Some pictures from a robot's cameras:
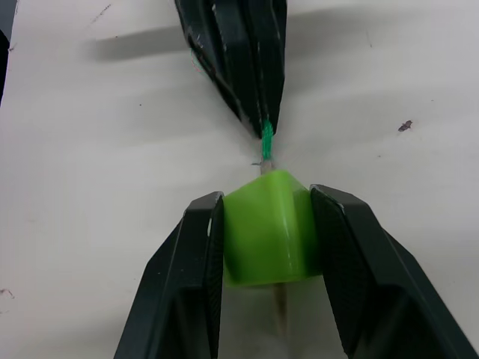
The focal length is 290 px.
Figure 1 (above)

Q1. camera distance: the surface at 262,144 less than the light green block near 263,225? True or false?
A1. False

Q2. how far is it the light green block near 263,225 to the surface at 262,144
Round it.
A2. ~3 centimetres

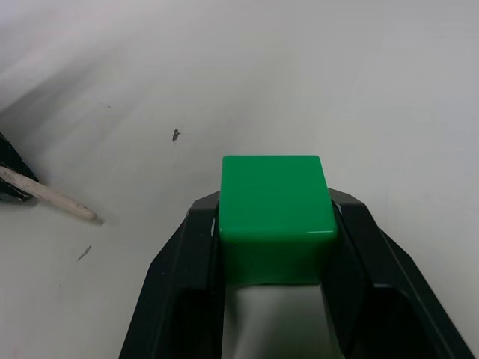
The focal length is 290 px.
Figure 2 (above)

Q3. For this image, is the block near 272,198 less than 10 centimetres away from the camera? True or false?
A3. True

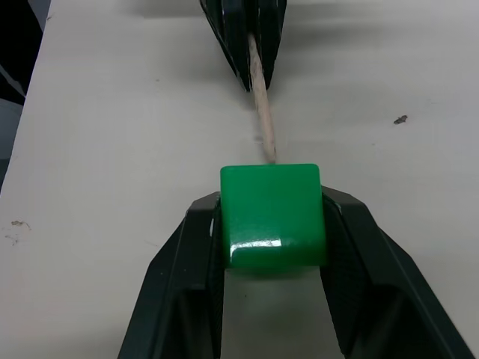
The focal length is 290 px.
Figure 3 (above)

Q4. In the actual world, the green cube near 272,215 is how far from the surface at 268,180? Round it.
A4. ~1 centimetre

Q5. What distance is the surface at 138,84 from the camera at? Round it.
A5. ~13 centimetres

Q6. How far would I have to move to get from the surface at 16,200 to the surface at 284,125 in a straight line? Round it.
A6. ~11 centimetres

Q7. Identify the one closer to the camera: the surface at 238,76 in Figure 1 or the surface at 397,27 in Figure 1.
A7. The surface at 238,76 in Figure 1

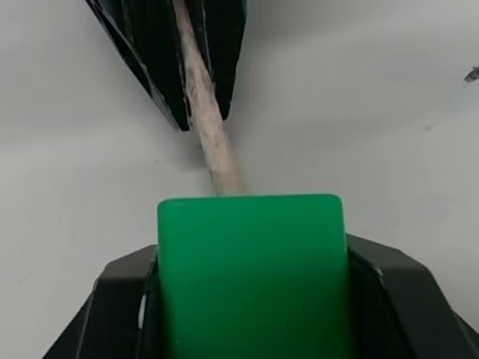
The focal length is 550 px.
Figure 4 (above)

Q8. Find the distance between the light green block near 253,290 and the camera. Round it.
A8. ~8 centimetres

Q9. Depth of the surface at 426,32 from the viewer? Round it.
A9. ~13 centimetres

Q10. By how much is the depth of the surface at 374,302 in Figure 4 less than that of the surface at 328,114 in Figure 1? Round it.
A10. 4 centimetres

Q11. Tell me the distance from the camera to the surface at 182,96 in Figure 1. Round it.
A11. ~12 centimetres

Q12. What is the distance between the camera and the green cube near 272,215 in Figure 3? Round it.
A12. ~8 centimetres

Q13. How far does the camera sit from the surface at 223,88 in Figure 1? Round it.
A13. ~10 centimetres

